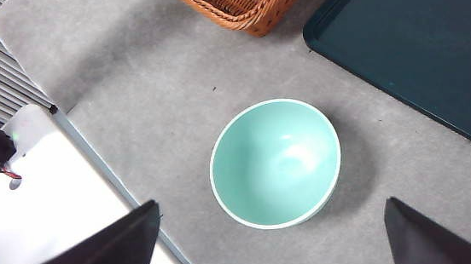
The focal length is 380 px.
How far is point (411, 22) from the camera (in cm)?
41.4
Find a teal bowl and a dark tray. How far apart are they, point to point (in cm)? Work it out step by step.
Teal bowl: pixel (276, 162), depth: about 39.7 cm
Dark tray: pixel (442, 35), depth: about 39.6 cm
Gap in the image plane: about 21.5 cm
Depth gap = 39.7 - 39.6 = 0.1 cm
Distance = sqrt(gap in the image plane^2 + depth gap^2) = sqrt(21.5^2 + 0.1^2) = 21.5 cm
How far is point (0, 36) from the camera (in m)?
0.660
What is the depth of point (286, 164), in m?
0.393
